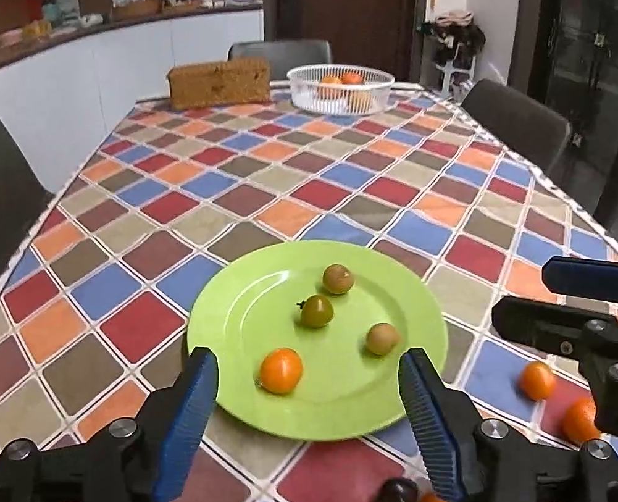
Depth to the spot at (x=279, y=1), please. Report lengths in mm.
~1944 mm
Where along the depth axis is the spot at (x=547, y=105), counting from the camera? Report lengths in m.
~1.574 m
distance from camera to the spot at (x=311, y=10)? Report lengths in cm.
~200.5 cm
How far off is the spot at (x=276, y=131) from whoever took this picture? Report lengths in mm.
~728 mm
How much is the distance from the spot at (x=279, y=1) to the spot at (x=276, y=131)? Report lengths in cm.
~176.6 cm
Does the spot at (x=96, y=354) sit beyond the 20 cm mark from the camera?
yes
